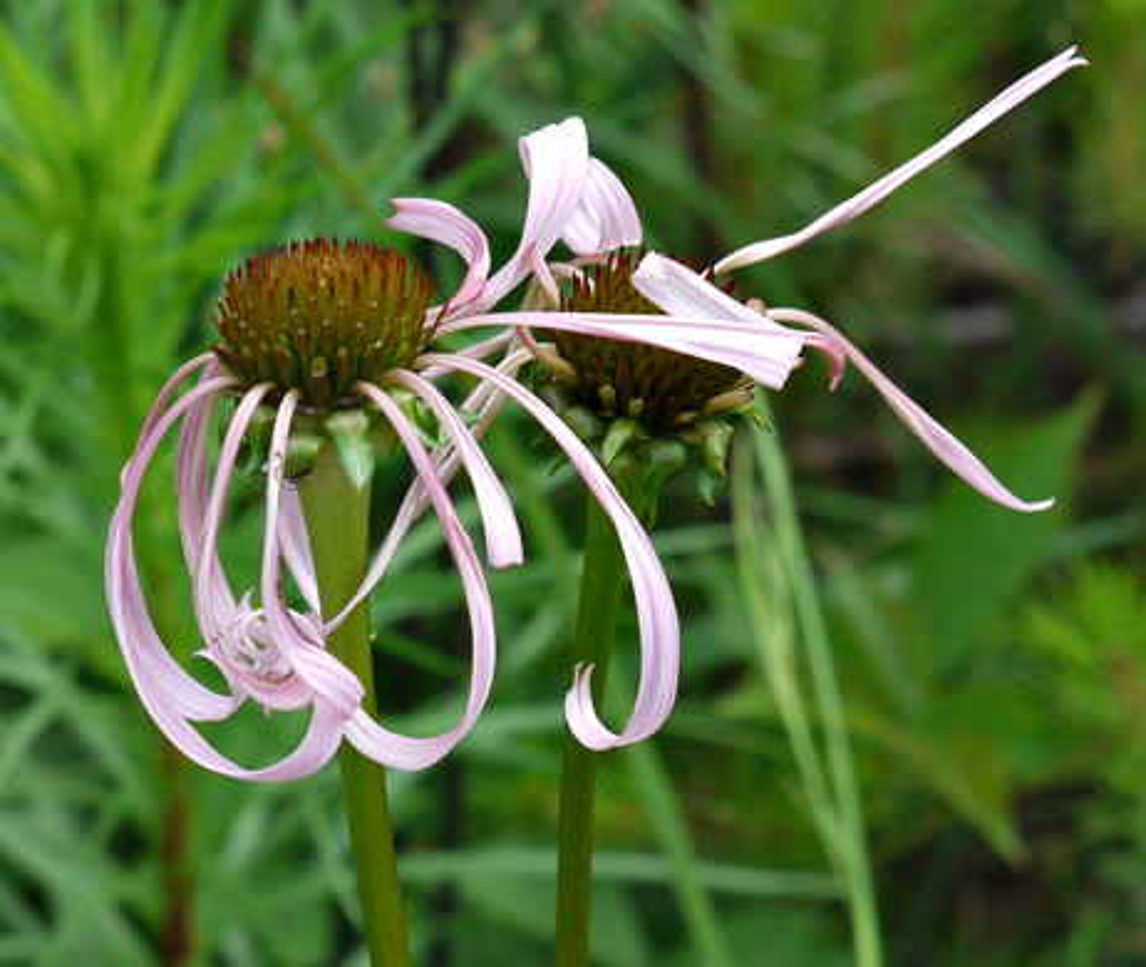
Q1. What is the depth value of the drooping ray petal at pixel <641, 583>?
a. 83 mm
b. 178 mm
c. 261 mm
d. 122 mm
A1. c.

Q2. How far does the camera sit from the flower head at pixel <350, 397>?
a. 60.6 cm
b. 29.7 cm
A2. b.

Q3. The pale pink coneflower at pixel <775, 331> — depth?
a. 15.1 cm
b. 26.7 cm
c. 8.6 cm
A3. b.

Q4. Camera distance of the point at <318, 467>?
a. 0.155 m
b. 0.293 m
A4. b.

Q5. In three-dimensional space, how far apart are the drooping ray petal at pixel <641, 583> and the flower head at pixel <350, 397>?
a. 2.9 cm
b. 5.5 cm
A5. b.

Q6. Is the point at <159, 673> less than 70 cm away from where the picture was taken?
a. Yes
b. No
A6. a.

